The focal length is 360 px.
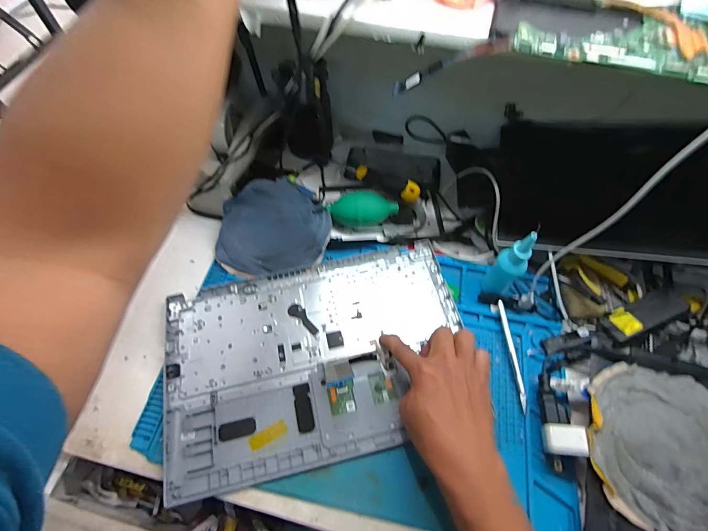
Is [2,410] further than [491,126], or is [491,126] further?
[491,126]

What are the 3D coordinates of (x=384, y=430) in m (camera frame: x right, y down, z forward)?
(0.033, 0.182, 0.394)

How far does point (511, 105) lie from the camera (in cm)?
55.6

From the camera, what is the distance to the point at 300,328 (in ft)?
1.481

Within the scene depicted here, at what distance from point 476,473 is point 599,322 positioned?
0.260 m

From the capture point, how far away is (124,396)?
16.70 inches

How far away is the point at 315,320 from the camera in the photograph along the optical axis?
456mm

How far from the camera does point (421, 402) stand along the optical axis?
340mm

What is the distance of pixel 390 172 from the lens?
1.918ft

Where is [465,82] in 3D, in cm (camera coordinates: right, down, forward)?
(17.8, -29.2, 56.9)

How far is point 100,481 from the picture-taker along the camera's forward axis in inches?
17.68

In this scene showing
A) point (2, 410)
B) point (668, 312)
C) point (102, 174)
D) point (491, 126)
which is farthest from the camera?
point (491, 126)

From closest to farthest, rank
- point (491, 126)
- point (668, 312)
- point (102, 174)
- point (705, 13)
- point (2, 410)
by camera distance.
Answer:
point (2, 410), point (102, 174), point (705, 13), point (668, 312), point (491, 126)

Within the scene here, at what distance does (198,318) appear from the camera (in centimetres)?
45.9

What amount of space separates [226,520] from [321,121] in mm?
560

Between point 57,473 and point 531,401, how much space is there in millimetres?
544

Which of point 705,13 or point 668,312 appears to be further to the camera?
point 668,312

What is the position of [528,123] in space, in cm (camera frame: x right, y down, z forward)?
(28.3, -23.0, 57.9)

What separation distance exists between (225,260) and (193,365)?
148 millimetres

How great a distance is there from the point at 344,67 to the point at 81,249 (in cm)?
51.8

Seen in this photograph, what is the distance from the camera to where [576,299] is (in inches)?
18.45

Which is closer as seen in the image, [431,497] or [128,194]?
[128,194]

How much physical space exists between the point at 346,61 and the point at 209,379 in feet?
1.671
